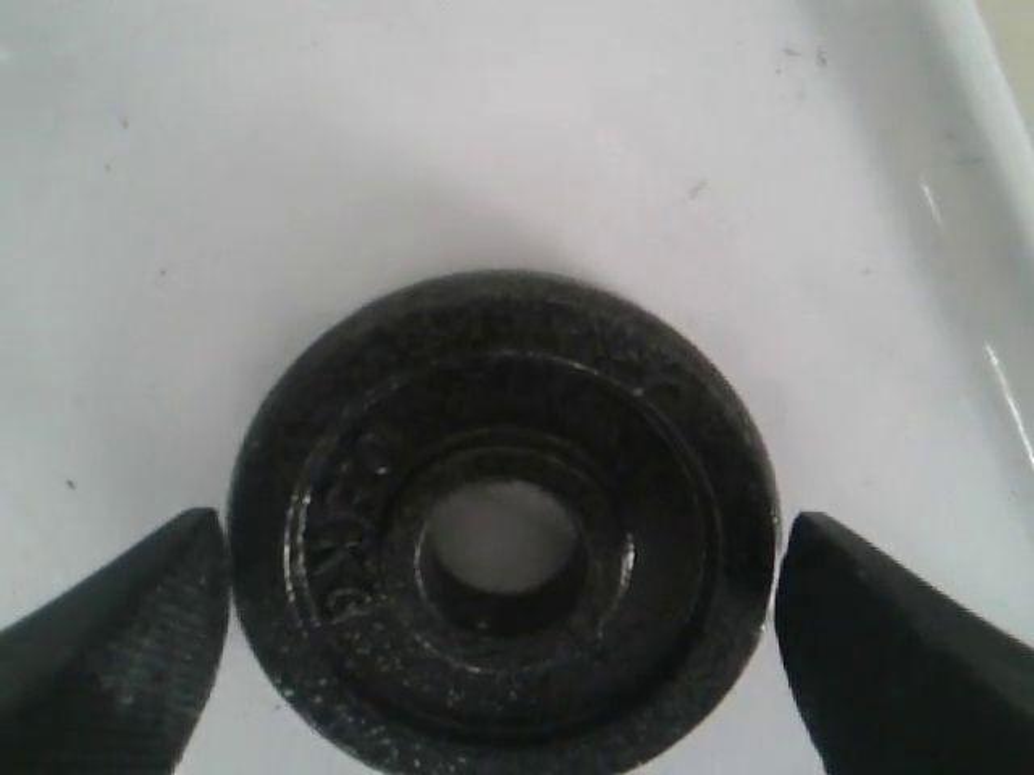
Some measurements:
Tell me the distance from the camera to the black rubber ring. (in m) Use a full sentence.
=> From the viewpoint of this photo, the black rubber ring is 0.123 metres away.
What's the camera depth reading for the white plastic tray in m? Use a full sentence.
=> From where the picture was taken, the white plastic tray is about 0.131 metres away.
